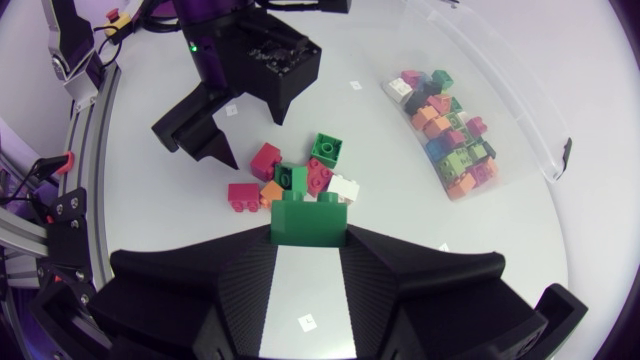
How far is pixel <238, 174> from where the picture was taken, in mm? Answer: 260 mm
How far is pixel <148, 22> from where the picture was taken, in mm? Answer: 124 mm
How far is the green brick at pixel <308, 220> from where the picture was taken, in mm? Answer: 92 mm
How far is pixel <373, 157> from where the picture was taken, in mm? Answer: 295 mm
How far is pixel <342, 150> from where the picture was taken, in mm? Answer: 292 mm
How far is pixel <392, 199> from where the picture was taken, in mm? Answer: 273 mm
